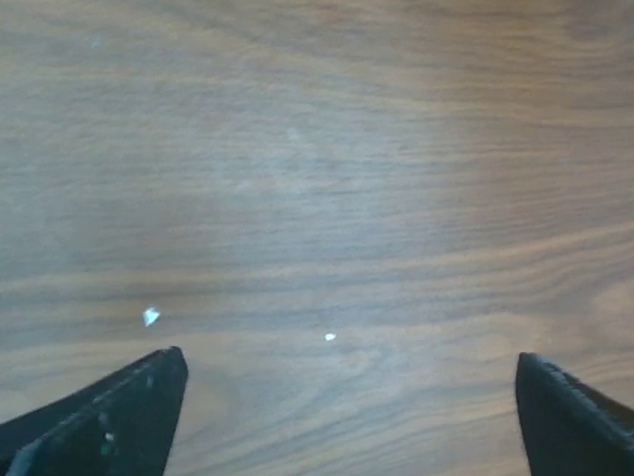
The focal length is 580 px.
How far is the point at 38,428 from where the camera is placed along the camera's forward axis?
0.312 ft

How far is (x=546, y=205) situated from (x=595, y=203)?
0.04 meters

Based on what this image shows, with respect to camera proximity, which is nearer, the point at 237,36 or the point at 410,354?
the point at 237,36

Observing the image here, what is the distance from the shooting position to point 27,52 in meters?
0.26

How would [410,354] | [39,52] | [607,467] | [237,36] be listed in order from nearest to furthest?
[607,467], [39,52], [237,36], [410,354]

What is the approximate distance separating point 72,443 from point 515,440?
0.30m

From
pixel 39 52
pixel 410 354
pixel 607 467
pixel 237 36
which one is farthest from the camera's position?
pixel 410 354

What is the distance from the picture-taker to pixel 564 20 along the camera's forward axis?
347mm

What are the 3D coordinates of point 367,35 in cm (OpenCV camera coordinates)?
(2.7, -10.5, 30.6)

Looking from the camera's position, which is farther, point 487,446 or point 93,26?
point 487,446

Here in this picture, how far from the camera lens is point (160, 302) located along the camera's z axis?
27.4cm

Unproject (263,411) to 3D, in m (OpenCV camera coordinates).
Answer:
(-0.026, 0.086, 0.288)

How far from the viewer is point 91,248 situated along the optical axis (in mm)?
265

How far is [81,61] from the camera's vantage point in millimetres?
265

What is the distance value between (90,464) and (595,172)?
13.50 inches

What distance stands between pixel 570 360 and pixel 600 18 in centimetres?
21.7

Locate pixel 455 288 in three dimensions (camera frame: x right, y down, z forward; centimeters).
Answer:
(7.9, 2.9, 32.3)

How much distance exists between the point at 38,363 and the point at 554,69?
318 millimetres

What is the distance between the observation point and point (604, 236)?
1.174 ft

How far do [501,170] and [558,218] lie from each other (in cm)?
5.1

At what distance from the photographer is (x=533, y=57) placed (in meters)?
0.34

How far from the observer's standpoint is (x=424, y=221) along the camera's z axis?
0.32 m
